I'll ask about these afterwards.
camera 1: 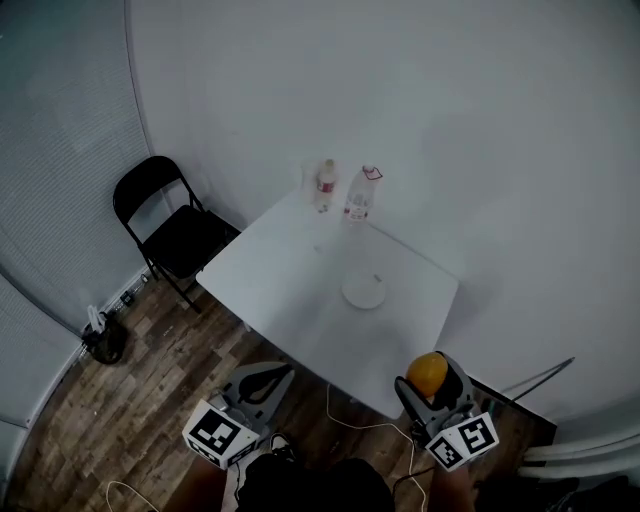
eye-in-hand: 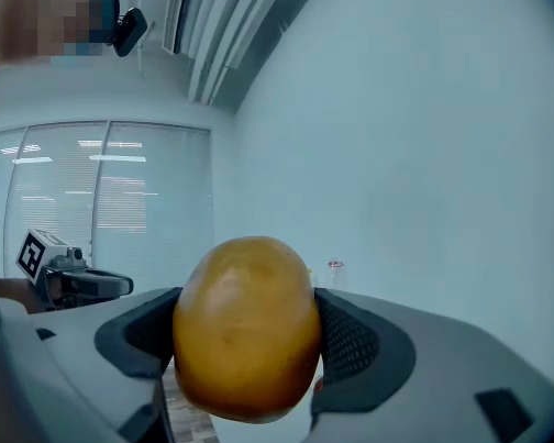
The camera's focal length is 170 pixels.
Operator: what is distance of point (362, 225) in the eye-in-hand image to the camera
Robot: ~63.0 centimeters.
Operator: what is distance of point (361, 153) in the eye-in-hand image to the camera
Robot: ~61.4 centimeters.
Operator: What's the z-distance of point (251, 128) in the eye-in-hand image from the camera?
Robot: ~144.2 centimeters.
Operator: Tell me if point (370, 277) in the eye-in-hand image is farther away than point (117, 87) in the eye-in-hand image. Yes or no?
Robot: No.
